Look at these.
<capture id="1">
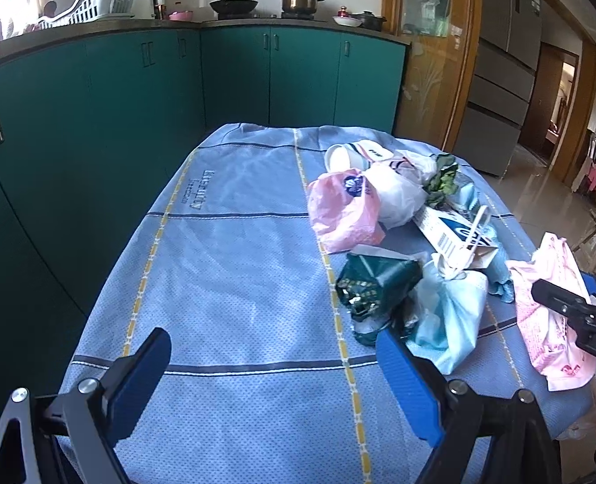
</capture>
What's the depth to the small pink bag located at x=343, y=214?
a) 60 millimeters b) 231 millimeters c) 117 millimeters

b

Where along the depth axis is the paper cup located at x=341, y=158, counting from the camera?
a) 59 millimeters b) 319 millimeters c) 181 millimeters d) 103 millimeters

b

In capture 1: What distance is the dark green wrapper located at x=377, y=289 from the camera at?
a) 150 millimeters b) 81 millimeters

a

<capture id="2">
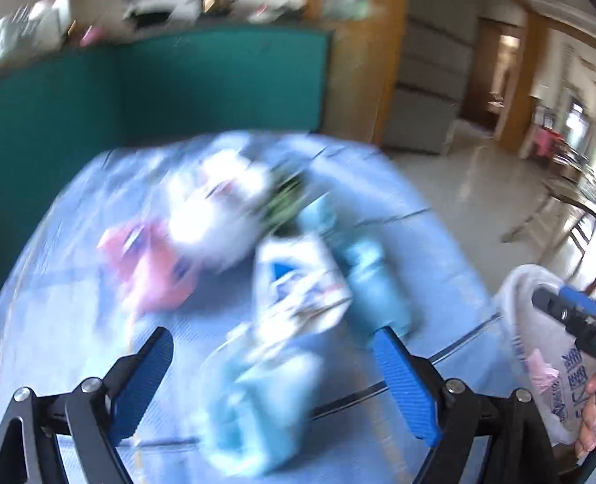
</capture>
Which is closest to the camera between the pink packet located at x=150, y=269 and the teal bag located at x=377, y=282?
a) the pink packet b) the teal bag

a

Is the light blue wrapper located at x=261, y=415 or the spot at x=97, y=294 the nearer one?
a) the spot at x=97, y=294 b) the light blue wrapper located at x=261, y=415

b

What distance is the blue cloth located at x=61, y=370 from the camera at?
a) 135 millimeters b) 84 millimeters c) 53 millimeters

a

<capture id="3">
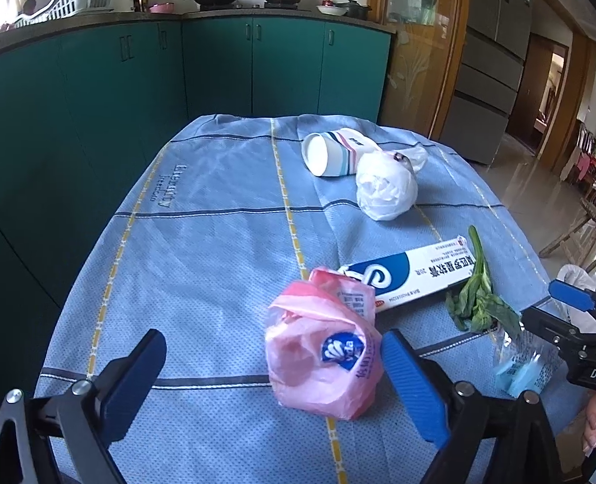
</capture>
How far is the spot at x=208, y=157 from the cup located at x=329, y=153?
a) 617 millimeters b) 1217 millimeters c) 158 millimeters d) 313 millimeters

c

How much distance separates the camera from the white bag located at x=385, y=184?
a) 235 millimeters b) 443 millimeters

a

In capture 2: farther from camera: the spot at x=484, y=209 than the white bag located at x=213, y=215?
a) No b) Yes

b

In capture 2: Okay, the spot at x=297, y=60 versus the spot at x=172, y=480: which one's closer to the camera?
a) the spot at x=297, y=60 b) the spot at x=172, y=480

b

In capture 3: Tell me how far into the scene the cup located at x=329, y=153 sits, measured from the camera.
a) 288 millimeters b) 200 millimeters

a

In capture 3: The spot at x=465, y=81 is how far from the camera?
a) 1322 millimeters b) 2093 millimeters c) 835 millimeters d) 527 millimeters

a

